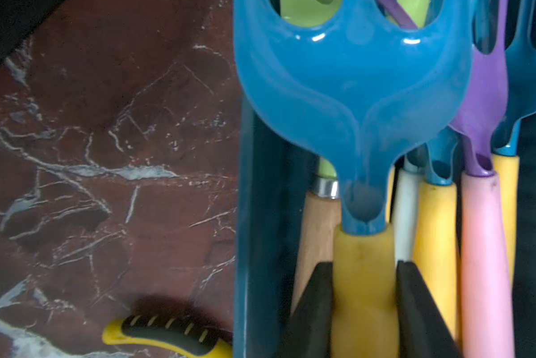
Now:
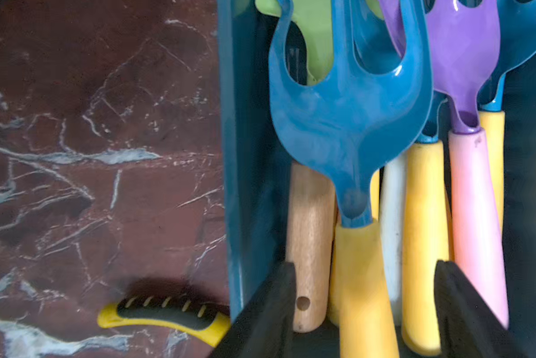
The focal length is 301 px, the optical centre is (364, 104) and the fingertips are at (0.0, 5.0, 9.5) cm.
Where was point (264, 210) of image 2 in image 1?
[271, 240]
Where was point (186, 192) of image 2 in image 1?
[198, 213]
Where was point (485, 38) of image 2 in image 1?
[497, 85]
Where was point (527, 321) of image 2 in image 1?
out of view
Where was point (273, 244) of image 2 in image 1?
[279, 276]
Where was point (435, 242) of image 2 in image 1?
[443, 286]
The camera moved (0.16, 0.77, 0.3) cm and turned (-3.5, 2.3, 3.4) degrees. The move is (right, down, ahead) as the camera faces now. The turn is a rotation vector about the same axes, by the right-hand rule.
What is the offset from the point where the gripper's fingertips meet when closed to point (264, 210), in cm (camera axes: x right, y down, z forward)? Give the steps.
Match in image 1: (271, 240)
Lens distortion: small, but non-square pixels can throw off triangulation
Depth by eye ≈ 14.7 cm
Right of the camera ≈ -4.9 cm
Down from the camera ≈ 4.9 cm
Offset = (right, down, depth) − fingertips = (-4.9, 4.9, 14.7) − (0.0, 5.0, 9.5) = (-4.9, -0.1, 5.2) cm
Between the fingers? no
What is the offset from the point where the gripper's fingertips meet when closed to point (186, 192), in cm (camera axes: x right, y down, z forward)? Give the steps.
Match in image 1: (198, 213)
Lens distortion: small, but non-square pixels can throw off triangulation
Depth by eye ≈ 18.4 cm
Right of the camera ≈ -10.9 cm
Down from the camera ≈ 5.1 cm
Offset = (right, down, depth) − fingertips = (-10.9, 5.1, 18.4) − (0.0, 5.0, 9.5) = (-10.9, 0.1, 8.9) cm
Between the fingers? no
